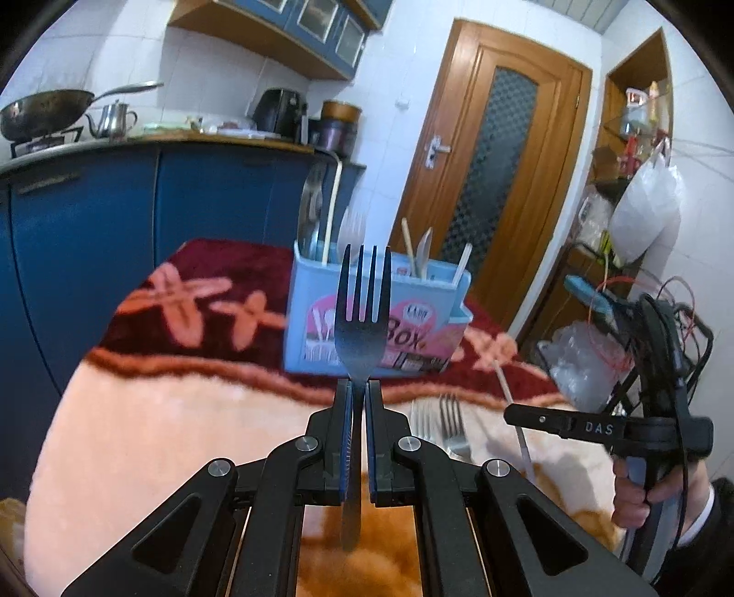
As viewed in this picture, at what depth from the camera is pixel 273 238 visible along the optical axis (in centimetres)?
106.6

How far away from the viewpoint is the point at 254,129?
1.009 meters

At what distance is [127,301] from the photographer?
247mm

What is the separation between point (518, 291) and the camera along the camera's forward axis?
56.57 inches

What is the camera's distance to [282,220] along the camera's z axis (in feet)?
3.497

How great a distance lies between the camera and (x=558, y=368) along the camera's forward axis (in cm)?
46.3

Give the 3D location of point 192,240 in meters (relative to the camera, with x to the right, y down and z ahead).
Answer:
(-0.309, -0.135, 0.442)

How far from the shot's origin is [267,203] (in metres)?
0.927

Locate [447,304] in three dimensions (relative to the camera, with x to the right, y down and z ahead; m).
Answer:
(0.081, -0.010, 0.259)

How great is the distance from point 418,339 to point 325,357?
9.1 centimetres

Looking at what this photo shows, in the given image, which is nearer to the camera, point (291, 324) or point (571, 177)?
point (291, 324)

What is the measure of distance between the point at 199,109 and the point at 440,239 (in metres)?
1.377

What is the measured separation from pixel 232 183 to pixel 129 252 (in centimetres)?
37.3

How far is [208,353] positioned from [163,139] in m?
0.544

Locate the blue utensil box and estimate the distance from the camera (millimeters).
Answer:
(419,330), 267 millimeters

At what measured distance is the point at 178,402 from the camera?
0.182 meters

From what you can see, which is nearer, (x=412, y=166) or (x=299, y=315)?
(x=299, y=315)

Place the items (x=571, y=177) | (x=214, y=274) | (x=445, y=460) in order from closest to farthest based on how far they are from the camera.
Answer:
(x=445, y=460)
(x=214, y=274)
(x=571, y=177)
